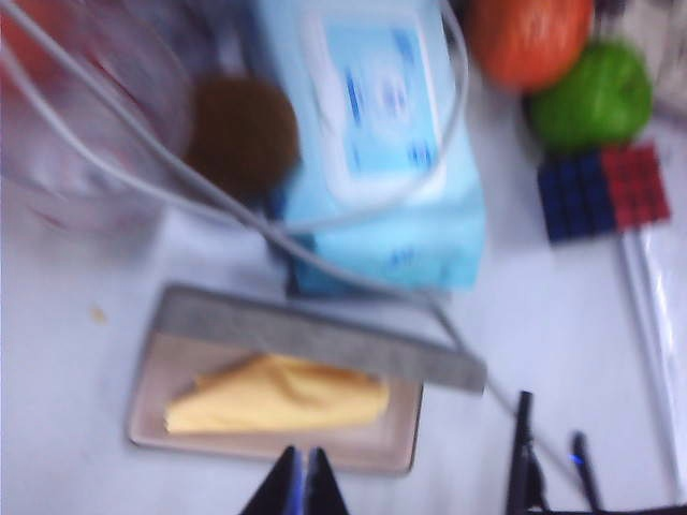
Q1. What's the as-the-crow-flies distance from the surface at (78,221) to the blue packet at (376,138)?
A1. 6.2 inches

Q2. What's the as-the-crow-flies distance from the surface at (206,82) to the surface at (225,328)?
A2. 4.6 inches

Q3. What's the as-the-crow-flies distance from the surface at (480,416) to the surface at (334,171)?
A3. 7.5 inches

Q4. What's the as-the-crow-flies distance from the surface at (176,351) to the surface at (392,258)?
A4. 5.1 inches

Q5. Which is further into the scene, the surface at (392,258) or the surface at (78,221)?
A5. The surface at (392,258)

